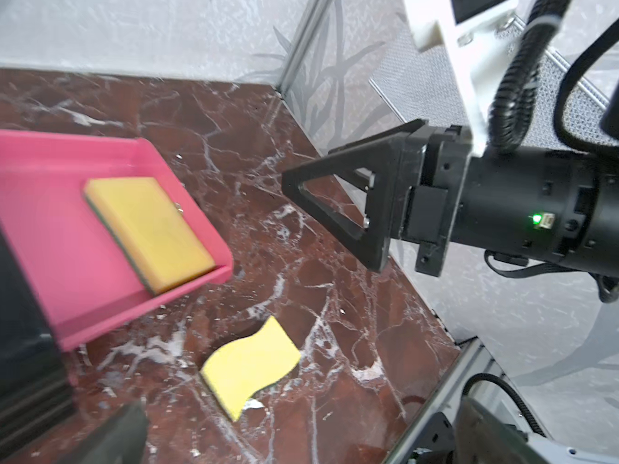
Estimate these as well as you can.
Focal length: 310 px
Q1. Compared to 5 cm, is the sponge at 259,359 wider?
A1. Yes

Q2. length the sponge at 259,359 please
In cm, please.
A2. 11.1

